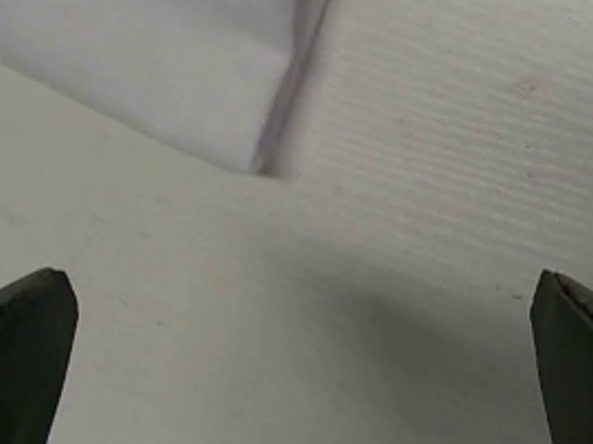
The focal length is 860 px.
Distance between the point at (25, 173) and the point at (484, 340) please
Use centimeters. 15.4 centimeters
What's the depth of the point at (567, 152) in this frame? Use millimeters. 201 millimeters
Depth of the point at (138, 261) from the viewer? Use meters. 0.264 meters
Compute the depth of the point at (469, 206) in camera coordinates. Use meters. 0.214 meters
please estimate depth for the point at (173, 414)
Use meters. 0.271 meters
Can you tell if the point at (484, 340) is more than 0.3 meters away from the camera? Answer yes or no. no
